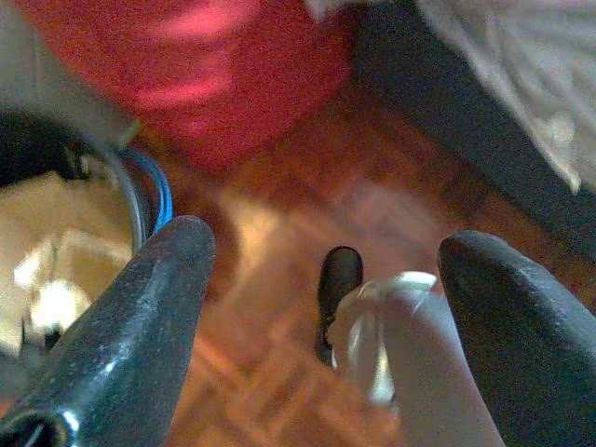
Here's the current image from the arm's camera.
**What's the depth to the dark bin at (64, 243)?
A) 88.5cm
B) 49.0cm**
B

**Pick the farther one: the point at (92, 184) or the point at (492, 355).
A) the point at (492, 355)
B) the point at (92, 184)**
B

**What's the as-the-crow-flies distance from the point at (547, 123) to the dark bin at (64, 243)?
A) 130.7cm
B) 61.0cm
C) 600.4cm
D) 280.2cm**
B

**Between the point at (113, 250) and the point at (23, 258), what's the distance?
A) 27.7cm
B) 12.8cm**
B

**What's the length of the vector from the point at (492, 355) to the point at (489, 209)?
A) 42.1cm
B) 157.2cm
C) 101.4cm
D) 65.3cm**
D

